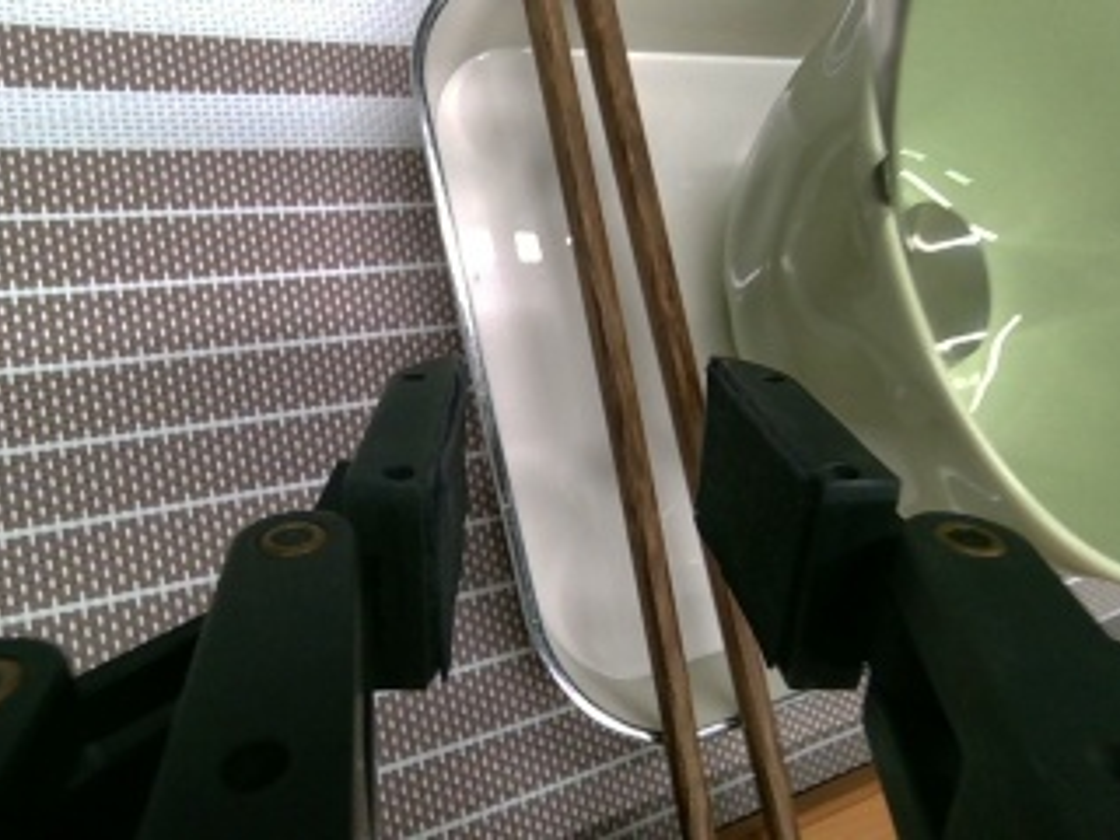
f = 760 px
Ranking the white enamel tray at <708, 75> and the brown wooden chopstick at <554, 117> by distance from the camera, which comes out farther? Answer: the white enamel tray
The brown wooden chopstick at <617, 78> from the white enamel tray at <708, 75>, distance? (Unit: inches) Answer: 1.9 inches
